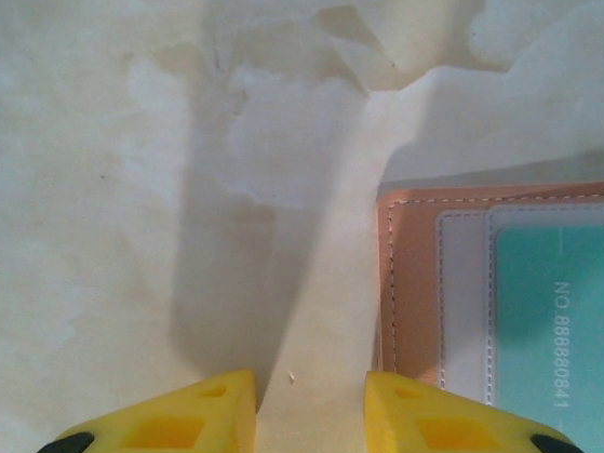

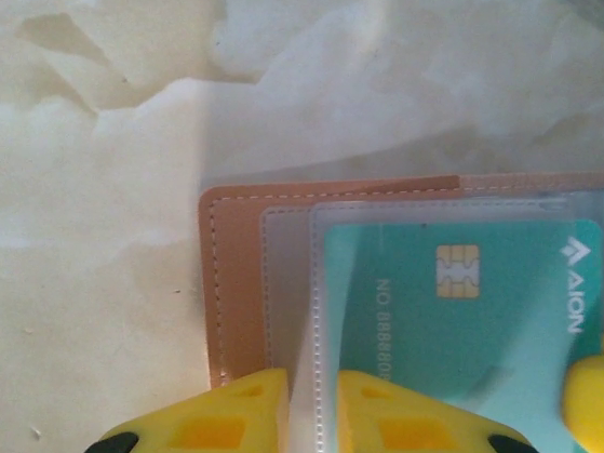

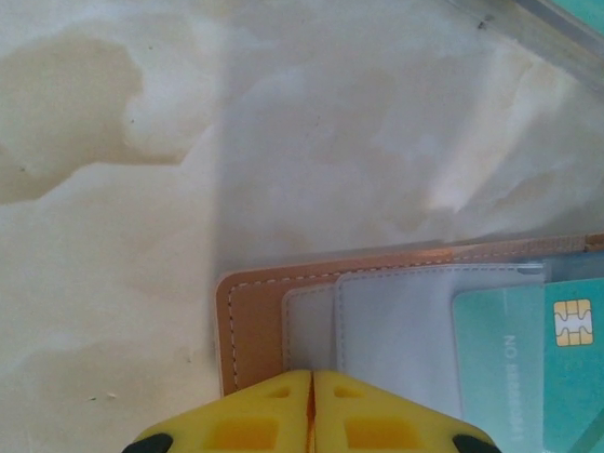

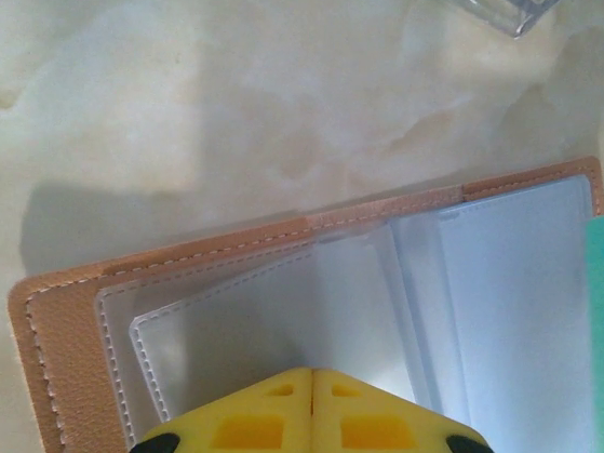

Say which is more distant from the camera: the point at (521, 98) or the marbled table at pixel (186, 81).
point at (521, 98)

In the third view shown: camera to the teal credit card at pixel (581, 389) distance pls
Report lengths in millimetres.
109

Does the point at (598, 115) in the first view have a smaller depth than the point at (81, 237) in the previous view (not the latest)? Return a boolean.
False

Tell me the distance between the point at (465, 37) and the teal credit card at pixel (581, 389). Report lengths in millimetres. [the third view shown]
96

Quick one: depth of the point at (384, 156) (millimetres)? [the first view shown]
97

